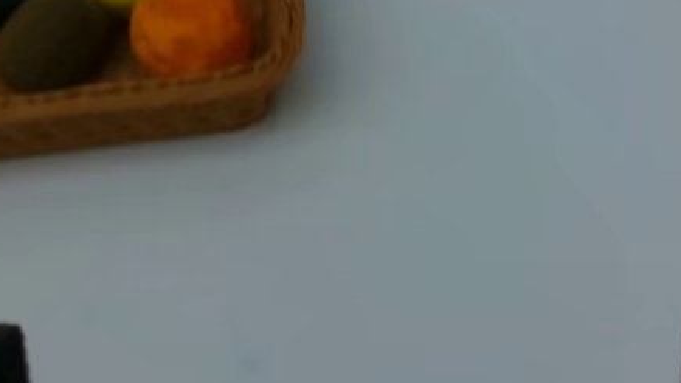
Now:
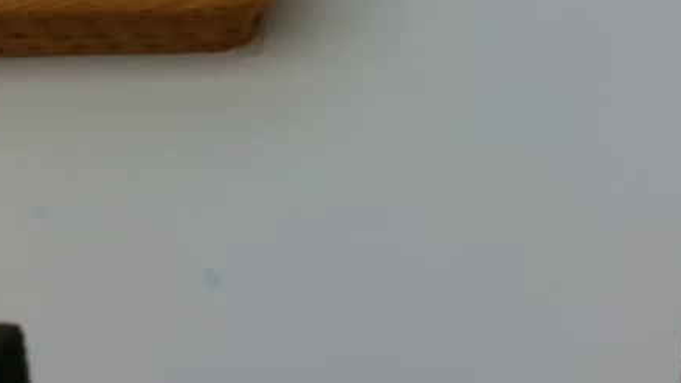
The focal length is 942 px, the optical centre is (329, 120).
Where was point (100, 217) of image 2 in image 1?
[139, 308]
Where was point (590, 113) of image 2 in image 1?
[596, 160]
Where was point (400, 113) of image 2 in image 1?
[415, 176]
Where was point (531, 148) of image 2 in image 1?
[543, 200]
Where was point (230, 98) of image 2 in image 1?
[251, 176]
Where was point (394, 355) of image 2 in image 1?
out of view
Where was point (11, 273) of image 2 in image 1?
[62, 371]
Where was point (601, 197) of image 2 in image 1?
[614, 245]
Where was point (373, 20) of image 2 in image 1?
[380, 84]
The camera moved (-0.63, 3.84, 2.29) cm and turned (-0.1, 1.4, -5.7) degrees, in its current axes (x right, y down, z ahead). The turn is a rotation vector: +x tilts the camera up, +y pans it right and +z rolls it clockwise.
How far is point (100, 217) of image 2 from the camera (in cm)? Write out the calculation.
Match in image 1: (139, 308)
Lens distortion: small
Without the rotation = (139, 308) rotated by (0.1, -1.4, 5.7) degrees = (97, 286)
Shift in y = 286 - 217 = 69 px
Pixels from centre = 286 - 120 = 166 px
Depth = (focal length × move down - pixels from centre × move ahead) / shift = (942 × 3.84 - 166 × 2.29) / 69 = (3617.28 - 380.14) / 69 = 3237.14 / 69 = 46.9 cm
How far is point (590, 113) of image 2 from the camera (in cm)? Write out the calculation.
Match in image 1: (596, 160)
Lens distortion: small
Without the rotation = (596, 160) rotated by (0.1, -1.4, 5.7) degrees = (566, 183)
Shift in y = 183 - 113 = 70 px
Pixels from centre = 183 - 120 = 63 px
Depth = (focal length × move down - pixels from centre × move ahead) / shift = (942 × 3.84 - 63 × 2.29) / 70 = (3617.28 - 144.27) / 70 = 3473.01 / 70 = 49.6 cm
